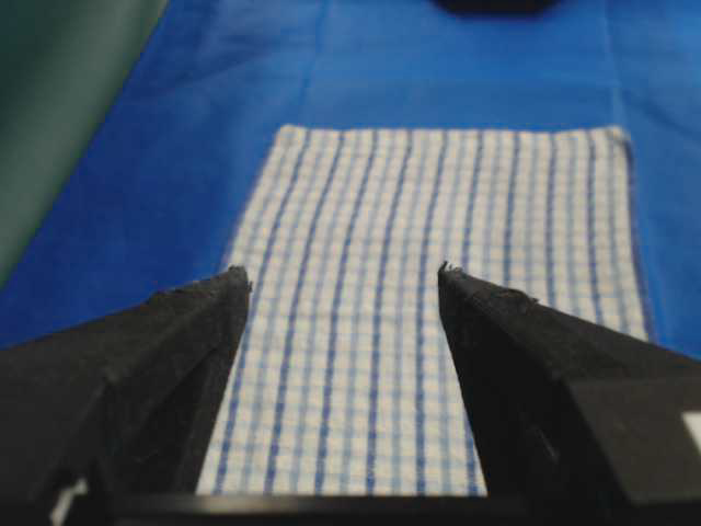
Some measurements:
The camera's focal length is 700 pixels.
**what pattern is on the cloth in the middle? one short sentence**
It has blue stripes and checks on a pale background.

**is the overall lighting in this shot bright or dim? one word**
Dim

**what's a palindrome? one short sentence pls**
It's a word or phrase that reads the same forwards and backwards.

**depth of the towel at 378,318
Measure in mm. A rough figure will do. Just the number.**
437

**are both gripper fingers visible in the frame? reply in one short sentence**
Yes, one shows on the left and one on the right.

